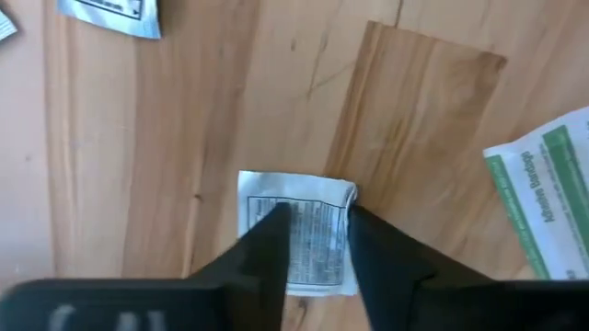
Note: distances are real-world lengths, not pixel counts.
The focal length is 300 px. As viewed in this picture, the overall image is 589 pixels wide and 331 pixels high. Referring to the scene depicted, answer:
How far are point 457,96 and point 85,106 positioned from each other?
4.94 inches

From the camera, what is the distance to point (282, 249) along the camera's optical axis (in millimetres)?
80

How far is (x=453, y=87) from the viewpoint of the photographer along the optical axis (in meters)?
0.094

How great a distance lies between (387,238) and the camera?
0.076 meters

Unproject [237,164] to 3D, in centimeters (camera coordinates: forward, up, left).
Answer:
(10.6, 0.2, 2.1)

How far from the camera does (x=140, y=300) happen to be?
0.034 m

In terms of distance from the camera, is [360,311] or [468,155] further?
[360,311]

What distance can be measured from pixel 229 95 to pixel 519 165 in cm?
10.0

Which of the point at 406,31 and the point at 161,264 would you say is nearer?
the point at 406,31

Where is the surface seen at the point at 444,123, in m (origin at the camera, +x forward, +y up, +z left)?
(0.097, 0.015, -0.049)

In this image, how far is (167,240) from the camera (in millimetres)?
118

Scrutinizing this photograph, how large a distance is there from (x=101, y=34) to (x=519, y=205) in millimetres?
152

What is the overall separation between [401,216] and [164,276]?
0.099 metres

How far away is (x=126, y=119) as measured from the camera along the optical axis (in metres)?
0.103

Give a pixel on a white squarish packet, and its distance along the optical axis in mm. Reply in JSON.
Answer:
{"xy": [299, 231], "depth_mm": 111}

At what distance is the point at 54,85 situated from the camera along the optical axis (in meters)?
0.101

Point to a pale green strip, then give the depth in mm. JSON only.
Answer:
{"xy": [543, 197], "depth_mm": 103}

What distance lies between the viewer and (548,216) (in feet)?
0.344
